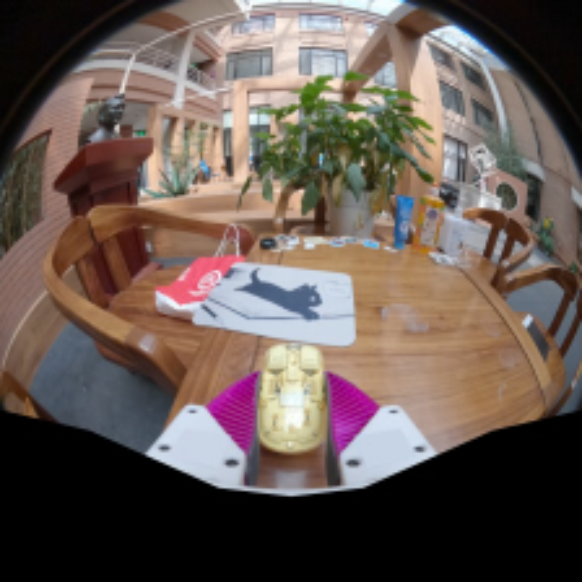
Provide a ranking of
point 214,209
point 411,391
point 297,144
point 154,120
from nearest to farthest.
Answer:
point 411,391
point 297,144
point 214,209
point 154,120

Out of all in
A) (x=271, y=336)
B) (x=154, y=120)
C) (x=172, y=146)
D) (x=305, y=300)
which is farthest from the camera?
(x=172, y=146)

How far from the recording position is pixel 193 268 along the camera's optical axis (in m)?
0.761

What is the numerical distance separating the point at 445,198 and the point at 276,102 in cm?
575.2

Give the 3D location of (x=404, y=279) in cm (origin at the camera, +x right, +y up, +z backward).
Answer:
(25.2, 2.5, -46.5)

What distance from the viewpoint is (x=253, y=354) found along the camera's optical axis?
291mm

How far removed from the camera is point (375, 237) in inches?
47.41

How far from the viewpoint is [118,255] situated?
0.695 m

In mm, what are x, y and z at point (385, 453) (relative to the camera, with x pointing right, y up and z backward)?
(36, -62, -63)

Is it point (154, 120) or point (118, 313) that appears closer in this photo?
point (118, 313)

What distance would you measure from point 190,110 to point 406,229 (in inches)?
274.53

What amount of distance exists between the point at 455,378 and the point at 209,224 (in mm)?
860

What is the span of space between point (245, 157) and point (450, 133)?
6.516 meters

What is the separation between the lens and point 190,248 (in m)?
1.812

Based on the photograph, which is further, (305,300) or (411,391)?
(305,300)

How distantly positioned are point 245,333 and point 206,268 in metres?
0.491

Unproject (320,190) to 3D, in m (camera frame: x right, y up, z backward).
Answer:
(0.131, 0.441, -0.940)

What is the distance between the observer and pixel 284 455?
175mm

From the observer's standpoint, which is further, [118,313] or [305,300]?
[118,313]

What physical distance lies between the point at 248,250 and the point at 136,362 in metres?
0.581

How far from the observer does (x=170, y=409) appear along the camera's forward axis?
710mm

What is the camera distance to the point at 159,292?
0.572 metres

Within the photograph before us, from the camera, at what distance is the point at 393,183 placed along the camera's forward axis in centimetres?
88.2
